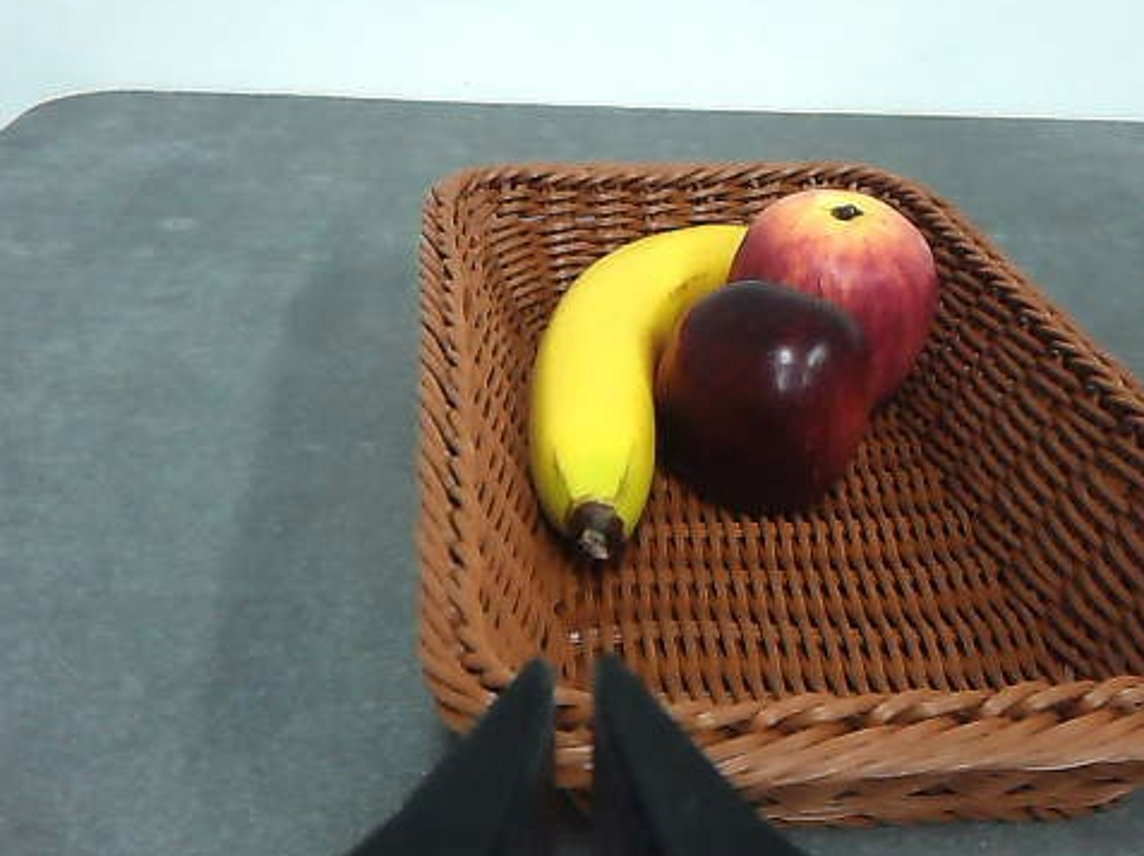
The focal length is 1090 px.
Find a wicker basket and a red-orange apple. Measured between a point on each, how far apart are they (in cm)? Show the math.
Wicker basket: pixel (1039, 607), depth: about 30.0 cm
Red-orange apple: pixel (847, 248), depth: about 34.9 cm
Offset in the image plane: about 11.4 cm
Depth offset = 34.9 - 30.0 = 4.9 cm
Distance = sqrt(offset in the image plane^2 + depth offset^2) = sqrt(11.4^2 + 4.9^2) = 12.4 cm
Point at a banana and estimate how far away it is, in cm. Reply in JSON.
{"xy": [617, 312], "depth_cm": 35.6}
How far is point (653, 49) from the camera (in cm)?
71.4
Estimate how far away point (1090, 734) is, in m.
0.202
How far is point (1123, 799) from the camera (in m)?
0.264
